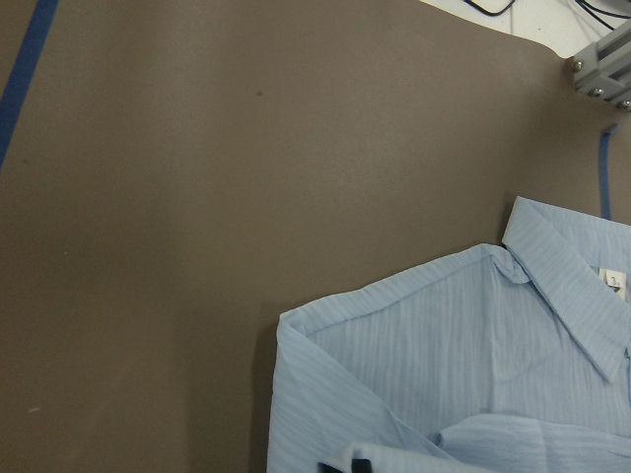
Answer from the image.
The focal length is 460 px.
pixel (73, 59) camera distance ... 241mm
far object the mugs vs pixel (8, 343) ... no mugs in this image
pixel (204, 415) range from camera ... 220mm
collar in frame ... yes
